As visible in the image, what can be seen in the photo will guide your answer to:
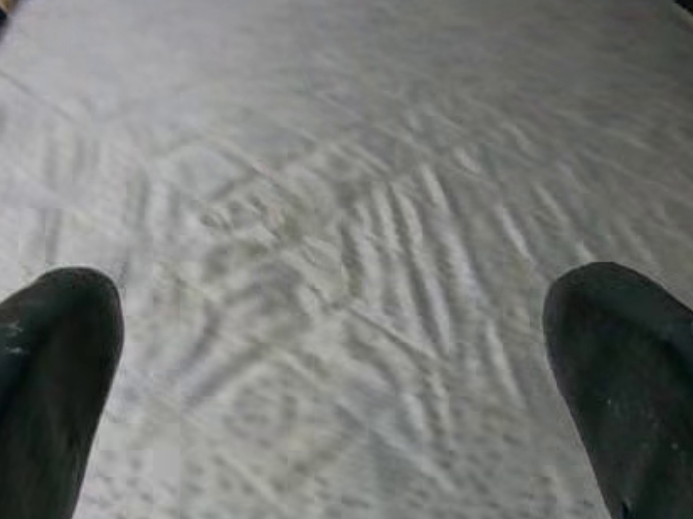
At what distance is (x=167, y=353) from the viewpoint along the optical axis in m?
0.53

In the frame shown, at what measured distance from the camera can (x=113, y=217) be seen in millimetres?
644

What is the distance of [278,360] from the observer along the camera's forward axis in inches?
21.74

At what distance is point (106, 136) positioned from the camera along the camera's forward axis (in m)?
0.74

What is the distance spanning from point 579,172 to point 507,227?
18.6 centimetres

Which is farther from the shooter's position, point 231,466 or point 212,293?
point 212,293

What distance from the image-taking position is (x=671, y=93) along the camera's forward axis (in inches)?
44.14

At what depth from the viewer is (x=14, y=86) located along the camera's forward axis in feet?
2.57

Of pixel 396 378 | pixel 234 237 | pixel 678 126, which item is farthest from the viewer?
pixel 678 126

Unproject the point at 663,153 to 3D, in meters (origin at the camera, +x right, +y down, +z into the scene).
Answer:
(0.425, -0.142, 0.955)

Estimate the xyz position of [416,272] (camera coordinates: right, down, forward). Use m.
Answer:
(0.066, 0.014, 0.667)

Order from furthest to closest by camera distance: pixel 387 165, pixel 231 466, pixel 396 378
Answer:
1. pixel 387 165
2. pixel 396 378
3. pixel 231 466

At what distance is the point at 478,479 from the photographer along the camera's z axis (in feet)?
1.65

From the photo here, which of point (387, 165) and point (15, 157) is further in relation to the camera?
point (387, 165)

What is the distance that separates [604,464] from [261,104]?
80.4cm

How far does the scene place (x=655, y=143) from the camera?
97.6 centimetres

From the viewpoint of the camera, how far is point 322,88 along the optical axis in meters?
0.92

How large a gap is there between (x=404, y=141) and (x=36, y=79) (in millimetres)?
455

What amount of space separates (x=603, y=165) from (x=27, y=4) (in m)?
0.82

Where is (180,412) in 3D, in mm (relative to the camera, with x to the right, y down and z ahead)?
(-123, 113, 497)

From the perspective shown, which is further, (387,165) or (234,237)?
(387,165)

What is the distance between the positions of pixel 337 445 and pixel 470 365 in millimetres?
148
